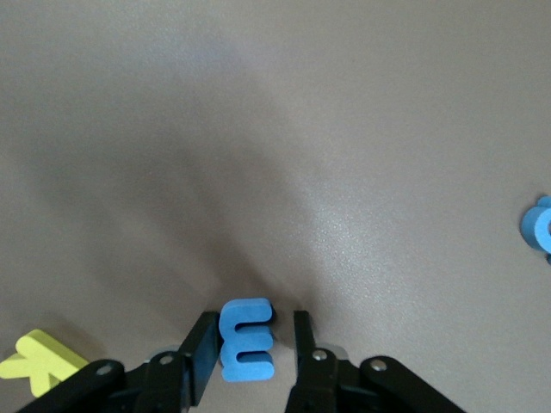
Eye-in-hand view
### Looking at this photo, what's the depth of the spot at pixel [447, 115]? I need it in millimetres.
Roughly 154mm.

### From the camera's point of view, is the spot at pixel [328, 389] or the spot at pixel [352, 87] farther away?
The spot at pixel [352, 87].

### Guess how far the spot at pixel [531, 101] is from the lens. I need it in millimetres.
Roughly 155mm.

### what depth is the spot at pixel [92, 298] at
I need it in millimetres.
Roughly 149mm.

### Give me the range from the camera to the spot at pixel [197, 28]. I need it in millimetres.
Roughly 145mm.

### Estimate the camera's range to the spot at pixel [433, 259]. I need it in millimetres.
Roughly 157mm.

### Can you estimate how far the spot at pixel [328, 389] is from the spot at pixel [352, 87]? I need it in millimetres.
Roughly 122mm.

